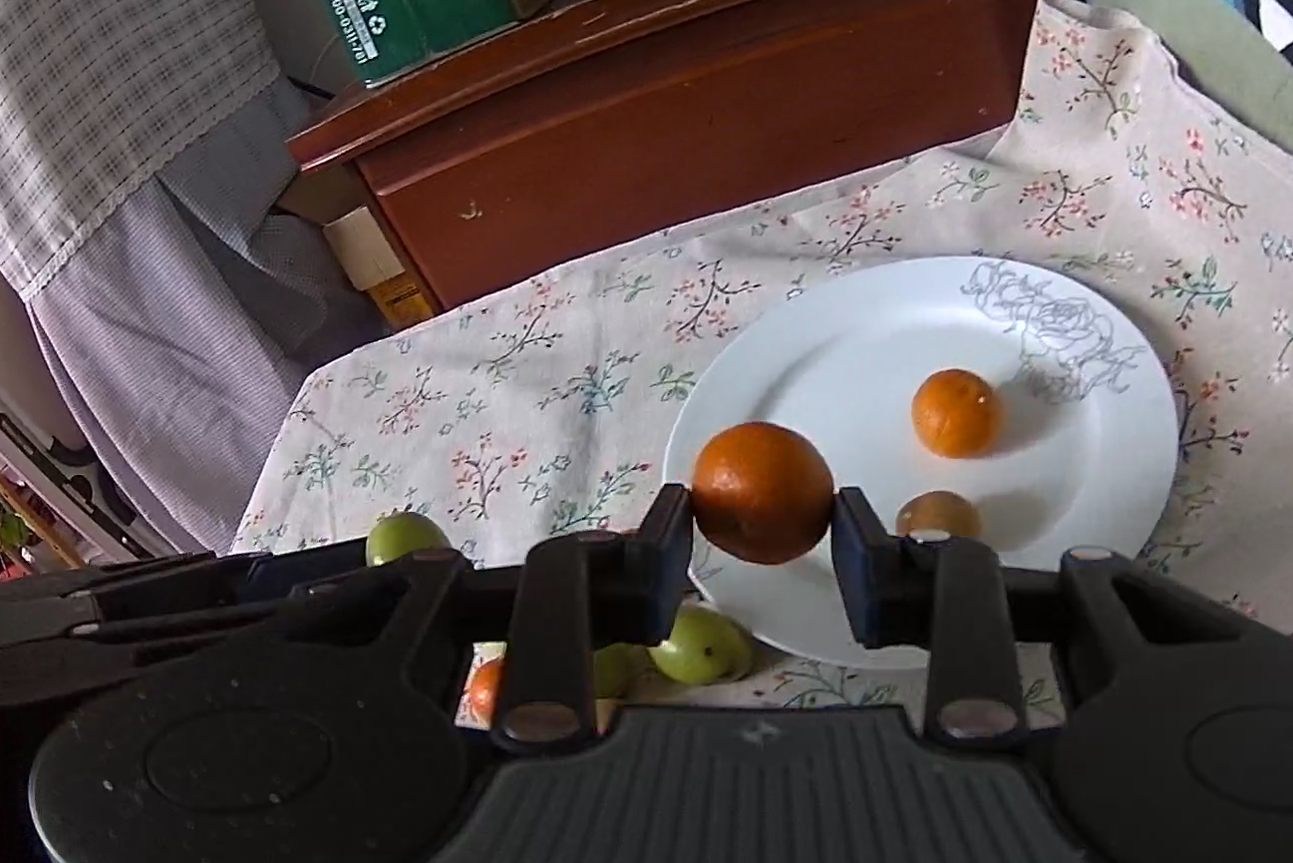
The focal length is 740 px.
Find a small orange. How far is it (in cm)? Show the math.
Location: (958, 412)
Edge pixels: (911, 413), (1002, 413)
Span in the image = 1002 - 911 = 91 px
True span ≈ 3.4 cm
Depth = focal length · true span / span in the image = 740 · 3.4 / 91 = 27.6 cm
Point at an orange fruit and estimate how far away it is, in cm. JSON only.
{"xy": [759, 484], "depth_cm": 13.5}
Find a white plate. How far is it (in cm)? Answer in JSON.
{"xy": [1080, 466], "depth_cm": 25.5}
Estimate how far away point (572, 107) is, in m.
0.402
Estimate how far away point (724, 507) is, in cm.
13.6
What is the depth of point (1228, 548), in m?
0.209
